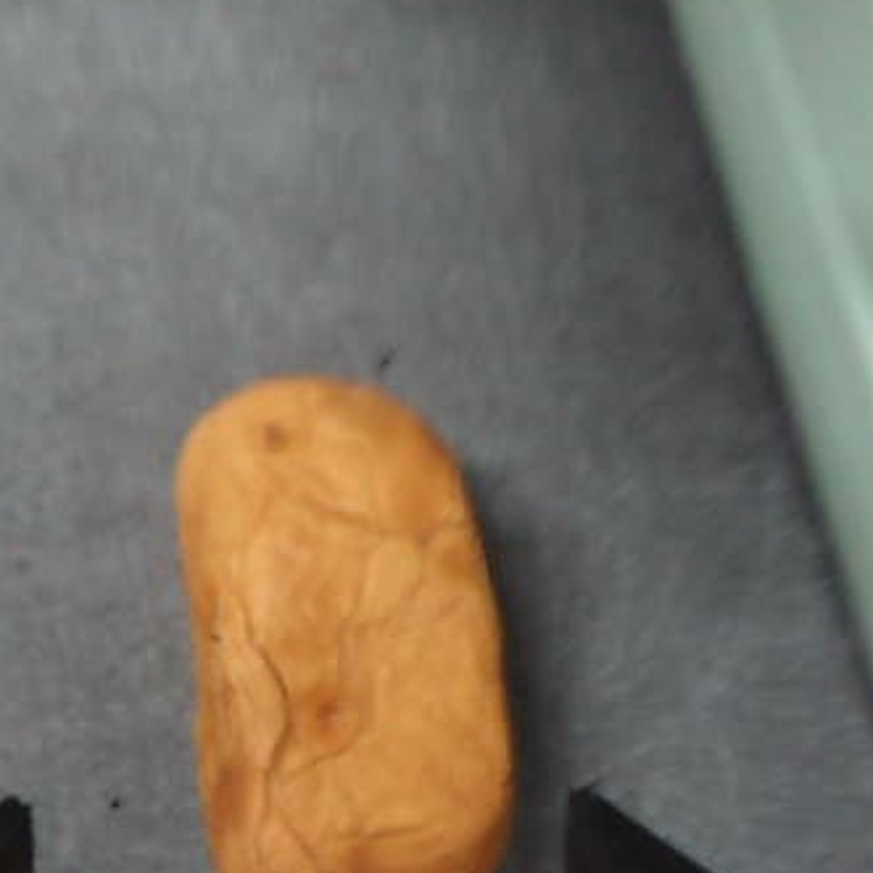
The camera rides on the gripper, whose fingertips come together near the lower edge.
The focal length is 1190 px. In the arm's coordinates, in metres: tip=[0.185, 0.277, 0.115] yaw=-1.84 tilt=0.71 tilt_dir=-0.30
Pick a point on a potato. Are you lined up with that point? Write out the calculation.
Potato: at (346, 668)
Going straight down, the gripper lands at: (290, 871)
Gap right in the image ≈ 0.008 m
Gap up in the image ≈ 0.028 m
Image right, in the arm's axes = (cos(yaw), sin(yaw)) = (cos(-1.84), sin(-1.84)) = (-0.266, -0.964)
Image up, in the arm's axes = (-sin(yaw), cos(yaw)) = (0.964, -0.266)
Move = gap right * image right + gap up * image up = 0.008 * (-0.266, -0.964) + 0.028 * (0.964, -0.266) = (0.025, -0.015) m
Target = tip + move = (0.185, 0.277) + (0.025, -0.015) = (0.210, 0.262) m
Length of the move = sqrt(0.025^2 + (-0.015)^2) = 0.029 m
Lined up (within 0.02 m)? 0.029 >= 0.02, so no
